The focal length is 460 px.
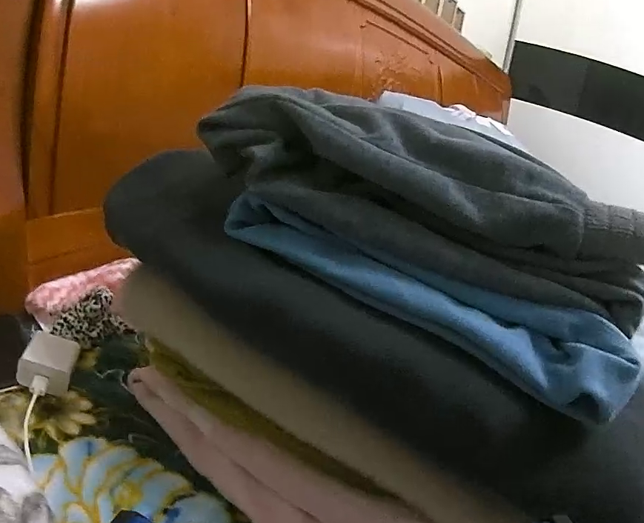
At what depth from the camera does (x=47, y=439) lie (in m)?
0.276

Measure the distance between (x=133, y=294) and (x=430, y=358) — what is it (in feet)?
0.632

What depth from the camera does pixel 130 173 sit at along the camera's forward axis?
0.290 metres

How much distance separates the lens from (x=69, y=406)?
1.040ft

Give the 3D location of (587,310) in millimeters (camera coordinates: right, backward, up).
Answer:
(117, -178, -15)

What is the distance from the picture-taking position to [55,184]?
445mm

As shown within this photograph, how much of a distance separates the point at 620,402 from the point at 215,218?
0.224 metres

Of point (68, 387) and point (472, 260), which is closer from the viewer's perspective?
point (472, 260)

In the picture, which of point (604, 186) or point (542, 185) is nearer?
point (542, 185)

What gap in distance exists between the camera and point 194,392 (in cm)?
30.3

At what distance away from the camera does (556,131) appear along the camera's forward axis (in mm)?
1705

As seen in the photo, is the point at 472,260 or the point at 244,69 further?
the point at 244,69

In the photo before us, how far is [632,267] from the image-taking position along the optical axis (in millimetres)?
176

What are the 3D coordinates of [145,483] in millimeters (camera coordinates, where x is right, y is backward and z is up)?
(-122, -264, -143)

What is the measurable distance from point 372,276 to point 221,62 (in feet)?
1.579

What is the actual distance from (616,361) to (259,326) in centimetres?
16.1

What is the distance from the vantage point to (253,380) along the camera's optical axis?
244 millimetres

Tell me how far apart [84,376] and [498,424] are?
13.57 inches

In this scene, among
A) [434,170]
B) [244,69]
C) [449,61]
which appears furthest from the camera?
[449,61]

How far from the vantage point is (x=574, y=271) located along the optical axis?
7.28 inches

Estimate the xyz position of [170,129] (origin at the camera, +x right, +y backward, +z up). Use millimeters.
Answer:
(-187, -540, 175)

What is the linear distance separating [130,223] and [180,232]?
1.59 inches

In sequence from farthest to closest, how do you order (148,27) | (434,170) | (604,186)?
(604,186) → (148,27) → (434,170)
